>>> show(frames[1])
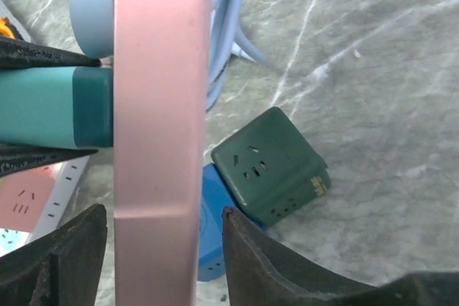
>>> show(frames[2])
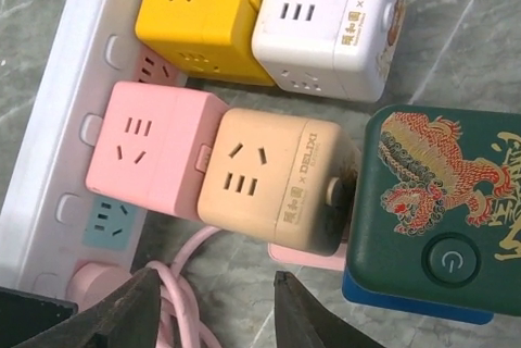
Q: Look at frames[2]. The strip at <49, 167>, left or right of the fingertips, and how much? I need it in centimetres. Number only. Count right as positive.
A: -8.3
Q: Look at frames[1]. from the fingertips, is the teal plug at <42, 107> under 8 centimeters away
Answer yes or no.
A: yes
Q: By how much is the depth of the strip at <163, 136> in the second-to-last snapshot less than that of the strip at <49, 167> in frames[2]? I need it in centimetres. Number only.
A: 11.1
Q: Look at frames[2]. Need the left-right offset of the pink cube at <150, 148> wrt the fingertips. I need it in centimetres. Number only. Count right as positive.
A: -3.4
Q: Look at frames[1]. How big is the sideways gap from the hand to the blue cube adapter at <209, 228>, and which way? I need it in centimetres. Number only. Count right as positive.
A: 2.6
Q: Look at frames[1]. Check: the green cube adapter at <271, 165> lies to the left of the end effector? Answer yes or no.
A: no
